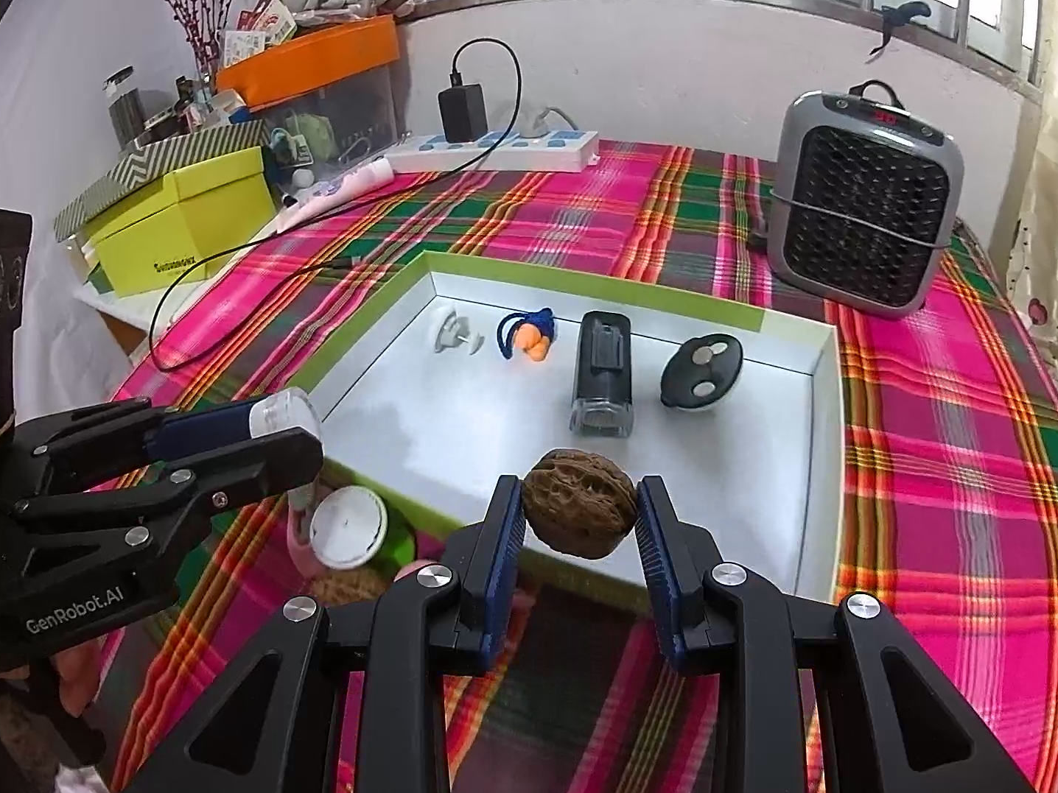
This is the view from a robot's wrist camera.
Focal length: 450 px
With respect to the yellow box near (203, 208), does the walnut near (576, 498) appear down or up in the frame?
Down.

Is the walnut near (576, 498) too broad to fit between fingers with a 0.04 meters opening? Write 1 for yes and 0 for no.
0

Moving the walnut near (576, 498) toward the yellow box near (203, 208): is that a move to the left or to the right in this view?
Left.

